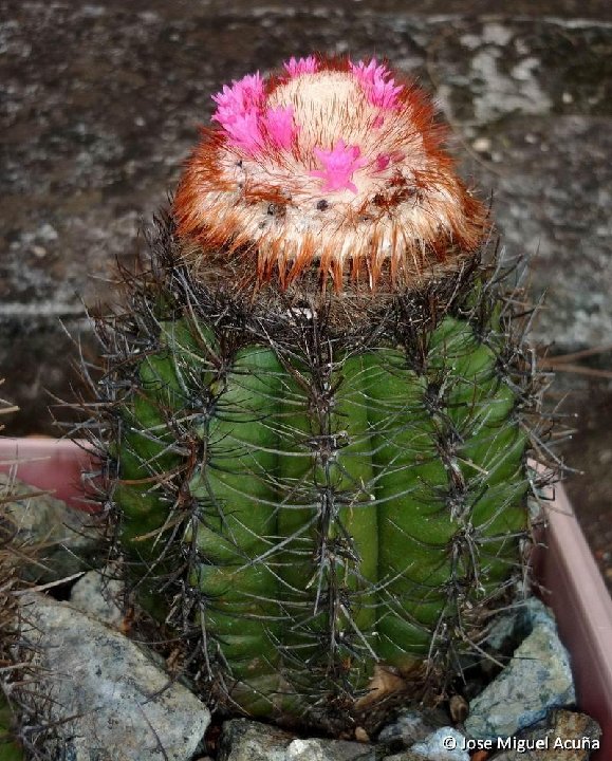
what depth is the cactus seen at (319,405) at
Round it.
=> It's 0.36 metres away.
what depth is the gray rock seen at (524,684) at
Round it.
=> It's 0.43 metres away.
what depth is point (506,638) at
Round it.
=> It's 0.45 metres away.
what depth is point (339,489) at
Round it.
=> It's 0.37 metres away.
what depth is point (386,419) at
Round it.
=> It's 0.37 metres away.
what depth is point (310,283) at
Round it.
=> It's 0.36 metres away.
